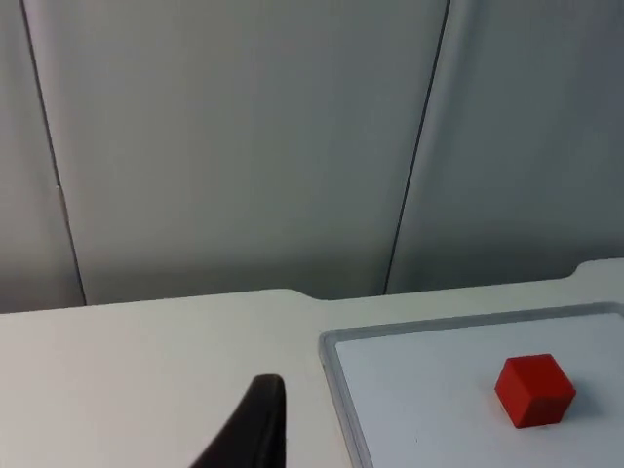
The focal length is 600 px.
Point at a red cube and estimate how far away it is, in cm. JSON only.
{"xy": [533, 389], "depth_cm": 57.0}
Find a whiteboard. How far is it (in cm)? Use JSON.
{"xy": [416, 402], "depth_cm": 61.3}
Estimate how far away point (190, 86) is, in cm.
60.2
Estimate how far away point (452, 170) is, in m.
0.73
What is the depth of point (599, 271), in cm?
82.4
